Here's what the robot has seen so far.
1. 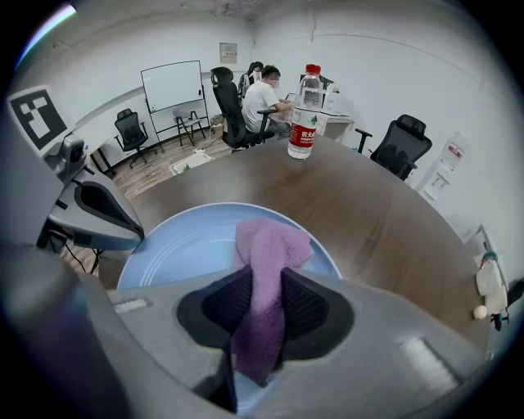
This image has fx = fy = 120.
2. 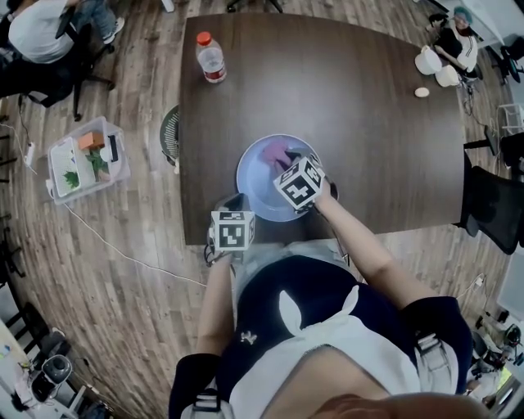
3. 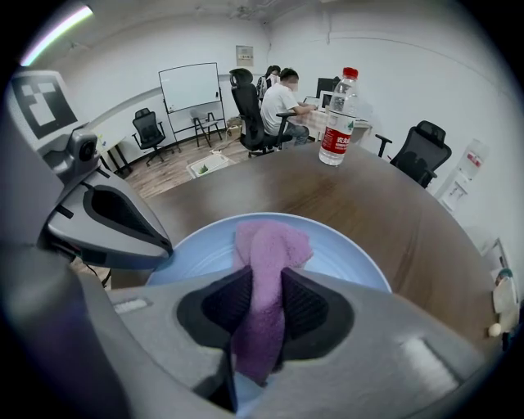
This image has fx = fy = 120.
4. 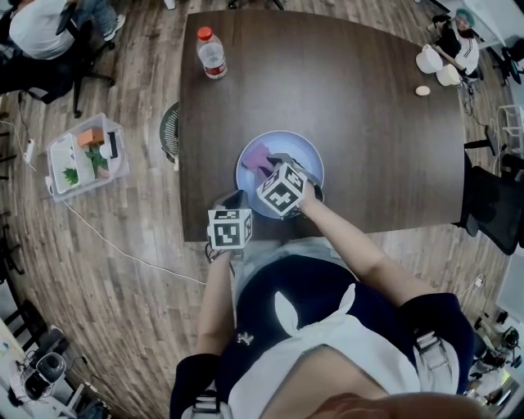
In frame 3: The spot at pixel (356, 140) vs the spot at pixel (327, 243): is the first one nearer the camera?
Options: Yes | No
No
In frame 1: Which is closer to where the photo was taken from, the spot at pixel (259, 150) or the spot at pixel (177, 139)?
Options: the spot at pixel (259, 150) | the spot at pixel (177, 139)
the spot at pixel (259, 150)
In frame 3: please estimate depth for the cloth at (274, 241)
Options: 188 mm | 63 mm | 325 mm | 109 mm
109 mm
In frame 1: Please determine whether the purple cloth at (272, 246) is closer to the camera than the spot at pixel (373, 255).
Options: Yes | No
Yes
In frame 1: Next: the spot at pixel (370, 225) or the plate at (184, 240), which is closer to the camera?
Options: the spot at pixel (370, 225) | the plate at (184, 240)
the plate at (184, 240)
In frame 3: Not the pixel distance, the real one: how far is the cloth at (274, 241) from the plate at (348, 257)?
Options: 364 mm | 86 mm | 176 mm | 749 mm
86 mm
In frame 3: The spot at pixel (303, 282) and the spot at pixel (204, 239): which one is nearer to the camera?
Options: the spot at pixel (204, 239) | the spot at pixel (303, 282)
the spot at pixel (303, 282)
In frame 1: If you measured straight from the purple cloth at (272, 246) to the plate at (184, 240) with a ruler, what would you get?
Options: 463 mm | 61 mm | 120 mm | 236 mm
120 mm
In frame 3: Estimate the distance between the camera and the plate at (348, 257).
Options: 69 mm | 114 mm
114 mm
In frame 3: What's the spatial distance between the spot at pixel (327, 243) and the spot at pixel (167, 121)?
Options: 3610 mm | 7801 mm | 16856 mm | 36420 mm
3610 mm
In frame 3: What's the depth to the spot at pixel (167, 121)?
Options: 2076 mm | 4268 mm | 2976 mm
2076 mm
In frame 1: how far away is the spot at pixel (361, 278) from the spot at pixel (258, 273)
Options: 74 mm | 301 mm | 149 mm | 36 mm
149 mm
